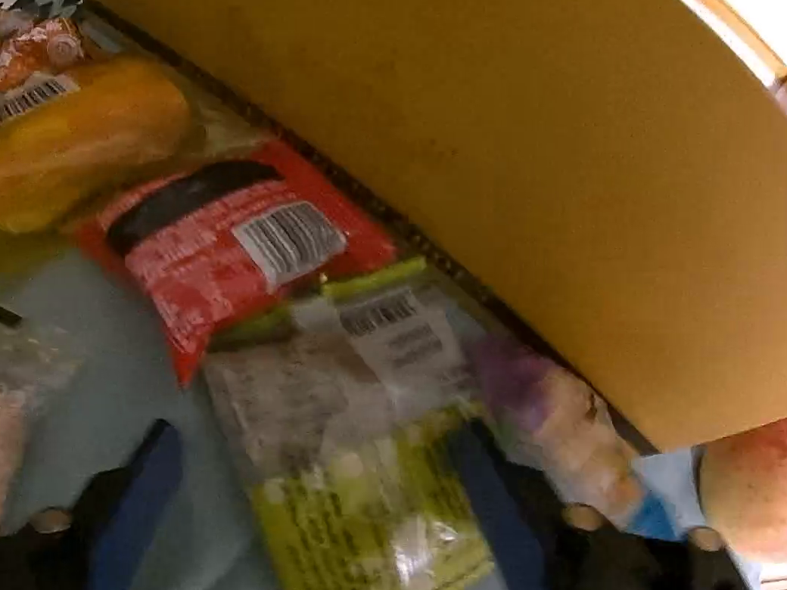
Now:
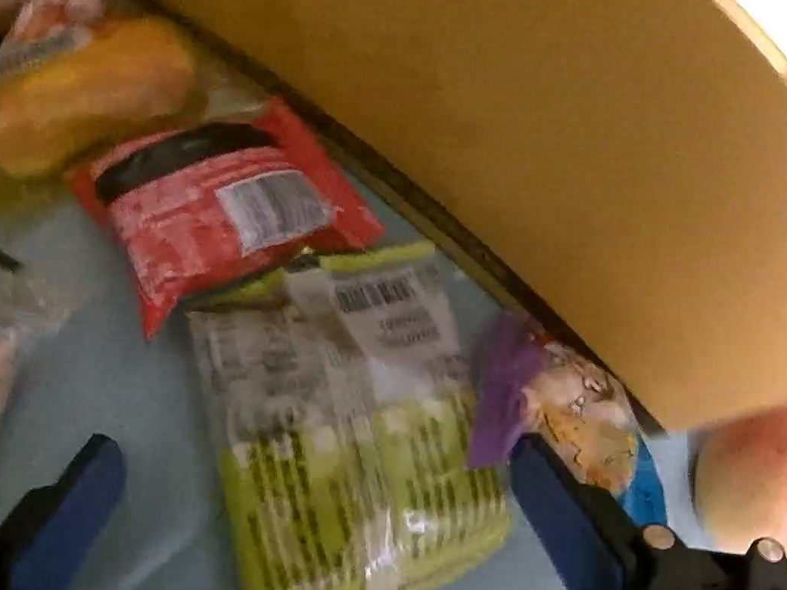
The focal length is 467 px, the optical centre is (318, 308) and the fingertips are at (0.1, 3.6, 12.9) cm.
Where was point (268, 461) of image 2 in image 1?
[301, 493]
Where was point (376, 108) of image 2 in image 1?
[360, 136]
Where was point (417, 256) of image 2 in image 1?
[410, 274]
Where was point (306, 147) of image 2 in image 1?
[308, 177]
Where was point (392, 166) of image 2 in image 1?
[371, 192]
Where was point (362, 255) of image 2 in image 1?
[358, 279]
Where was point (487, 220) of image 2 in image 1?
[471, 241]
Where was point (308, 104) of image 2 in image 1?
[290, 134]
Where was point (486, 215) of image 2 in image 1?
[463, 236]
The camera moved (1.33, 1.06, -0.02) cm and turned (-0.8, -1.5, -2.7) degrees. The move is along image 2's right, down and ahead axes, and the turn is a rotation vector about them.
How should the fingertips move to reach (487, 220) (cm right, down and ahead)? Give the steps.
Same point in image 1: (471, 241)
Lens distortion: too large to triangulate
Estimated depth ≈ 13.7 cm
Right of the camera ≈ 5.3 cm
Down from the camera ≈ -2.7 cm
Offset = (right, down, depth) - fingertips = (5.3, -2.7, 13.7) - (0.1, 3.6, 12.9) = (5.2, -6.3, 0.8) cm
Between the fingers? no
